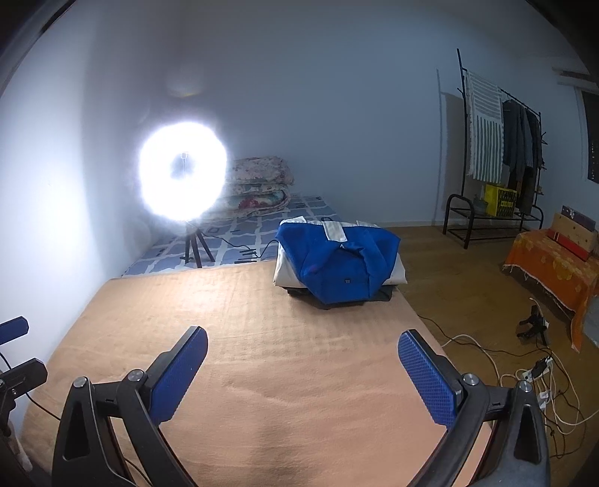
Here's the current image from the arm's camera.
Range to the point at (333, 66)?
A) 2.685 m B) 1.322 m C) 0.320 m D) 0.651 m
B)
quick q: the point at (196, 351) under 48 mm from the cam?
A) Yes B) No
B)
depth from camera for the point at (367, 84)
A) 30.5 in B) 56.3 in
B)
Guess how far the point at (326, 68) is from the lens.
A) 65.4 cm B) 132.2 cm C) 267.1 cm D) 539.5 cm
B)
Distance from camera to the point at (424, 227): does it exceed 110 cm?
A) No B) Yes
B)
